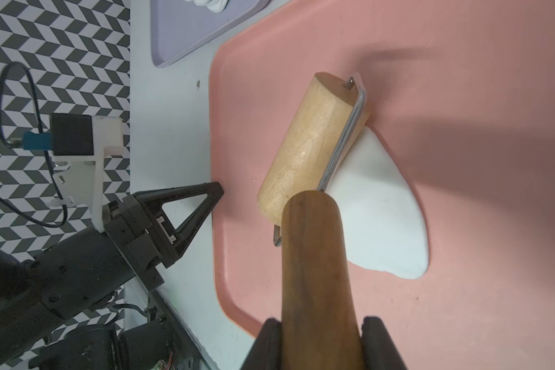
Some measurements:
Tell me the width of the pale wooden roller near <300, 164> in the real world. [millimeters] Around 33 millimeters.
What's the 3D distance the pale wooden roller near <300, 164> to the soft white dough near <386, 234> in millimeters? Around 68 millimeters.
